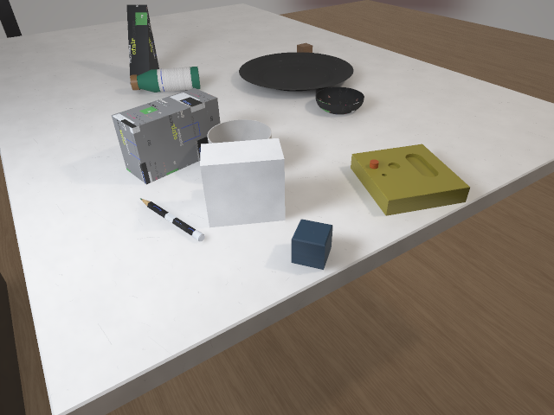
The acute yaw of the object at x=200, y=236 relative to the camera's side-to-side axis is 41°.
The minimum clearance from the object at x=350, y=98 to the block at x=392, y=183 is 0.160 m.
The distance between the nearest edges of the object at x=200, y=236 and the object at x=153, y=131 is 0.039 m.
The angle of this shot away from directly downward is 53°.
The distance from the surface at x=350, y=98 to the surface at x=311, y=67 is 0.205 m.
